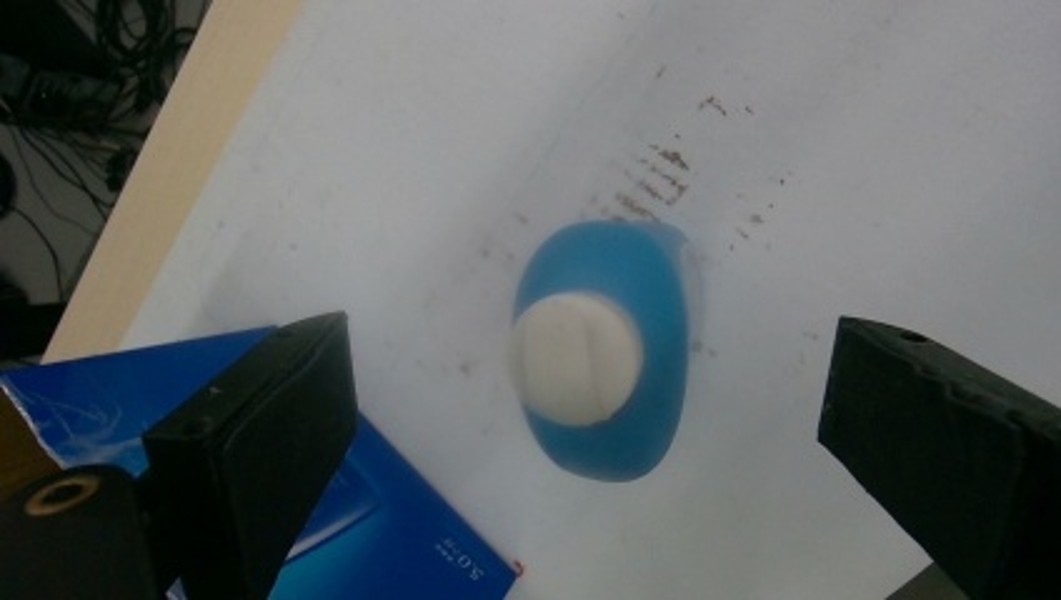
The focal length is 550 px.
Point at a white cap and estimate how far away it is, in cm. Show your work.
Position in the image: (576, 358)
Opposite edges: (576, 293), (576, 426)
Size in pixels = 426 - 293 = 133 px
Physical size ~ 3.2 cm
Depth = focal length * physical size / size in pixels = 550 * 3.2 / 133 = 13.2 cm
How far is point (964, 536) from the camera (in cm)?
6.8
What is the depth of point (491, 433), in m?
0.351
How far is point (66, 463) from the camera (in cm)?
22.9
